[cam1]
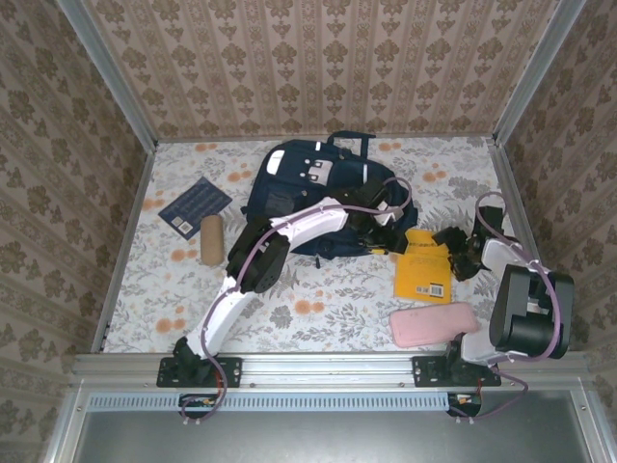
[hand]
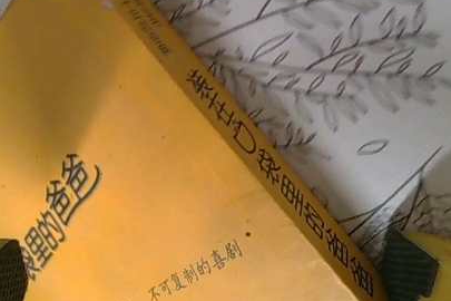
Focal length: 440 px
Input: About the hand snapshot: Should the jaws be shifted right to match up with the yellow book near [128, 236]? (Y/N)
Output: N.
